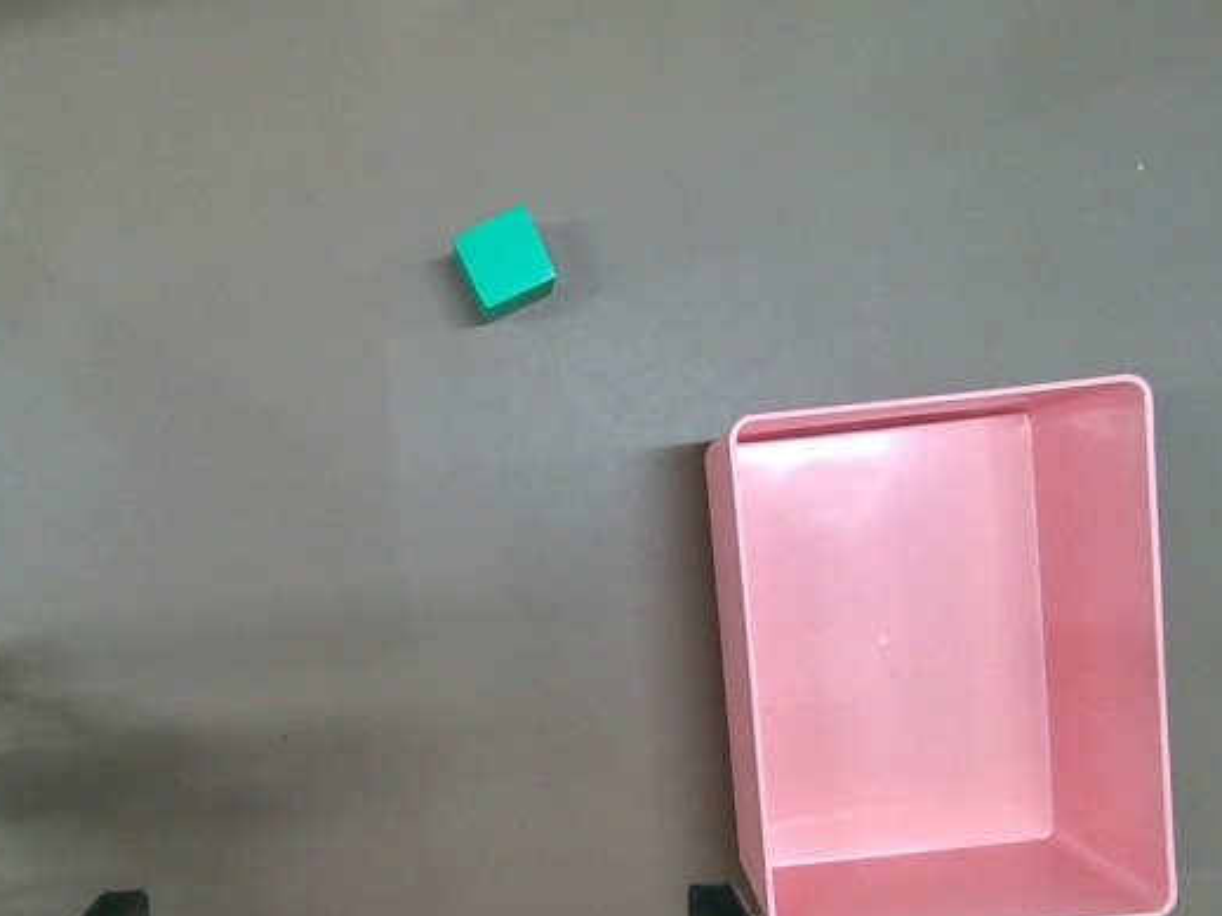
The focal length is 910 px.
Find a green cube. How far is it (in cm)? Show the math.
Pixel: (505, 260)
Endpoints: (487, 222), (523, 304)
Size in the image = √((523 - 487)² + (304 - 222)²) = 90 px
True size ≈ 5.4 cm
Distance = focal length × true size / size in the image = 910 × 5.4 / 90 = 54.6 cm
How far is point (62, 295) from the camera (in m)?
0.612
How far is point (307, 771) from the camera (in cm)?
63.8
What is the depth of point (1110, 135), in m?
0.594
